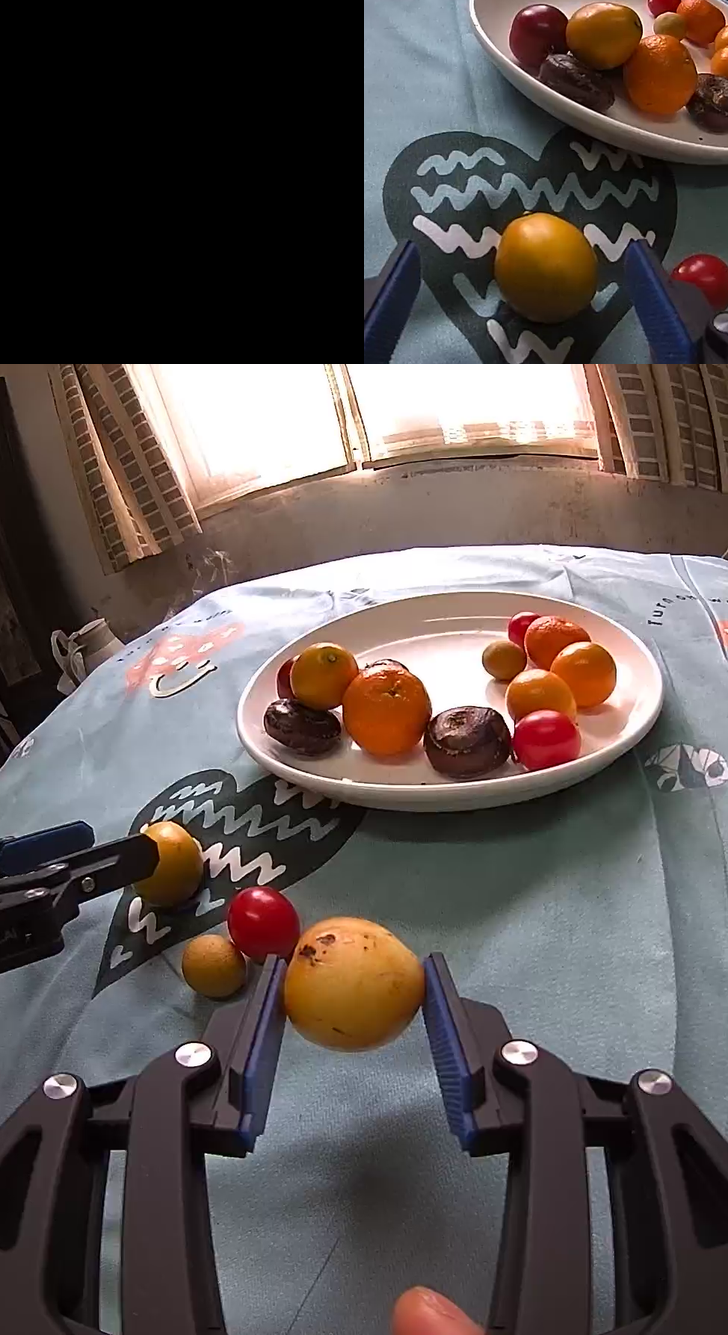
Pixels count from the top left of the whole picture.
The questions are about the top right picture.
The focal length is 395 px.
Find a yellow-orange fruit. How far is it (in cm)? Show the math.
Position in the image: (547, 266)
Endpoints: (494, 267), (597, 267)
Apparent size = 597 - 494 = 103 px
Actual size ~ 3.7 cm
Depth = focal length * actual size / apparent size = 395 * 3.7 / 103 = 14.2 cm
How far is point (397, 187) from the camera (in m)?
0.172
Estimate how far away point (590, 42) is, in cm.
20.0
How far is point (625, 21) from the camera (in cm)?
19.7
